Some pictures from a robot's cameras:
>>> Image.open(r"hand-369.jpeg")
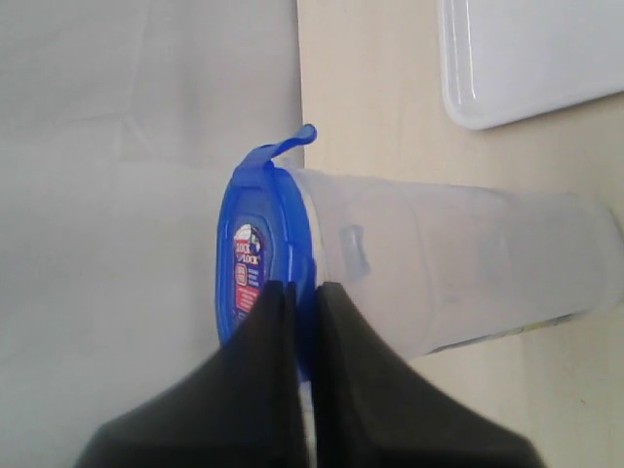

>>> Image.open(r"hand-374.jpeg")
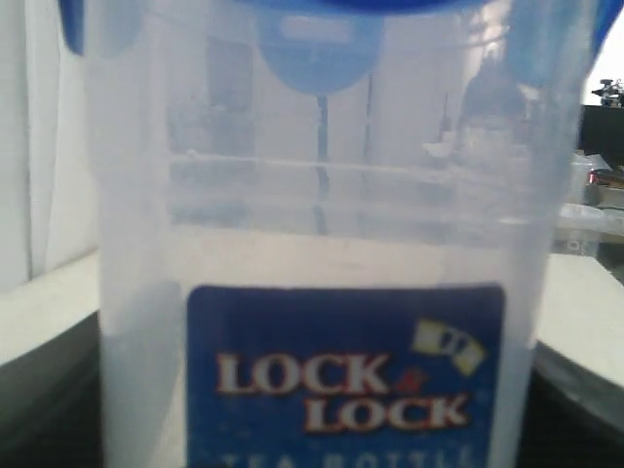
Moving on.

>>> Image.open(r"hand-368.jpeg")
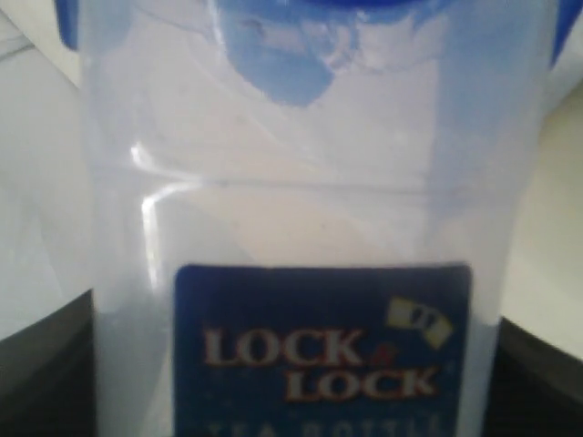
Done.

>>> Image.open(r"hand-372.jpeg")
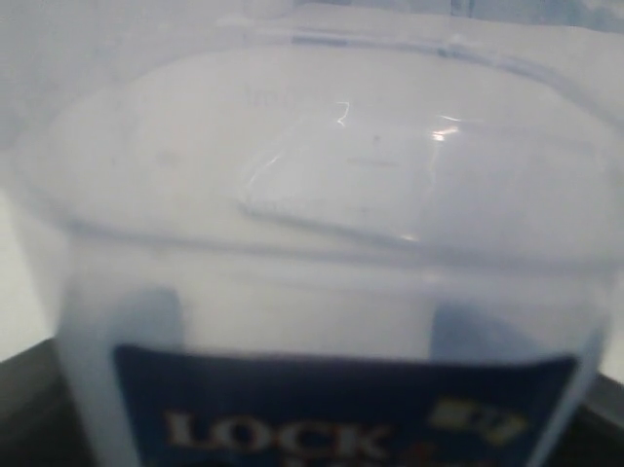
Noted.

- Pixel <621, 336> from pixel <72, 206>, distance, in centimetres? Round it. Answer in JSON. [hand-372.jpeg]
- {"result_cm": 28}
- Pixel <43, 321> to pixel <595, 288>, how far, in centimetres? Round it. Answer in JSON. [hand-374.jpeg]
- {"result_cm": 63}
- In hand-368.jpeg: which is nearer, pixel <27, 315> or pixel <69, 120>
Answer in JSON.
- {"result": "pixel <27, 315>"}
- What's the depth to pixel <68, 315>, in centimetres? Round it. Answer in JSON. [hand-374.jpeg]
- {"result_cm": 48}
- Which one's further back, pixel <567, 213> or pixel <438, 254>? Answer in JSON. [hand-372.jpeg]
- {"result": "pixel <567, 213>"}
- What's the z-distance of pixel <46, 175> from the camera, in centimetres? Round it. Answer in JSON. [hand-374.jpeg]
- {"result_cm": 61}
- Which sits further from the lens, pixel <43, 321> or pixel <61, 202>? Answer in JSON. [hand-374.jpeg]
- {"result": "pixel <61, 202>"}
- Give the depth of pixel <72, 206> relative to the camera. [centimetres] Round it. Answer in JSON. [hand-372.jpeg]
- {"result_cm": 27}
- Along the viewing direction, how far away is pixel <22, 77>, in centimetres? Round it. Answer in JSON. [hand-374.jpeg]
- {"result_cm": 55}
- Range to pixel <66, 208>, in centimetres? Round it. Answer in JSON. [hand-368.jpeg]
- {"result_cm": 46}
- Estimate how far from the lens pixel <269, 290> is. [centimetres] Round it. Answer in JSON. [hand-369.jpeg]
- {"result_cm": 11}
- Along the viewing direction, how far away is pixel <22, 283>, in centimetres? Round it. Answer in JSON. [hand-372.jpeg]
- {"result_cm": 22}
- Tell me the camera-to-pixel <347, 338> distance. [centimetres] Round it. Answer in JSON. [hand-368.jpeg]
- {"result_cm": 8}
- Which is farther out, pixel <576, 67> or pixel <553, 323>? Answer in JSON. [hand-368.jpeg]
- {"result": "pixel <553, 323>"}
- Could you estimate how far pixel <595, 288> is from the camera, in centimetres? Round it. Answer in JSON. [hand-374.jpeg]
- {"result_cm": 61}
